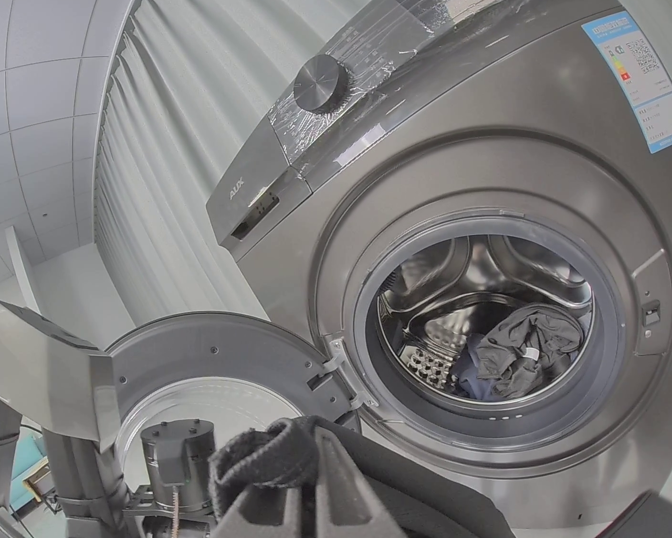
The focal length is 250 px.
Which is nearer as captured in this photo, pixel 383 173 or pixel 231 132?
pixel 383 173

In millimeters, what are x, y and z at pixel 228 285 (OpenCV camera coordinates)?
(-586, 80, 1281)

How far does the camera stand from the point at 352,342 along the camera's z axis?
335 mm

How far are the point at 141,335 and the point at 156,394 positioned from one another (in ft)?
0.260

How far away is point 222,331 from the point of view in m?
0.285

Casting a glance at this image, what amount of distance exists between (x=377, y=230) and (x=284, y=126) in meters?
0.156

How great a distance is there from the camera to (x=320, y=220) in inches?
11.28

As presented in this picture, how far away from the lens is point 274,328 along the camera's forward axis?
32.4cm

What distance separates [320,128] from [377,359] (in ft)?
0.978

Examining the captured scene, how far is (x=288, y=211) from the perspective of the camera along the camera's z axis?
0.302 metres

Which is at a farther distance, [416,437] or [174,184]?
[174,184]

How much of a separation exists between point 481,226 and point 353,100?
0.521 ft

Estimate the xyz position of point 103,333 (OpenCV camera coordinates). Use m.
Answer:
(-3.111, 0.791, 2.379)

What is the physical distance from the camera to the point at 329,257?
30.8 cm

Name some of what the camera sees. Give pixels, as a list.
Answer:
- garment (416, 514)

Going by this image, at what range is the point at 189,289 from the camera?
1.527 m

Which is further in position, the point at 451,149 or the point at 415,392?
the point at 415,392

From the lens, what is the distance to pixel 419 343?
61.4 cm
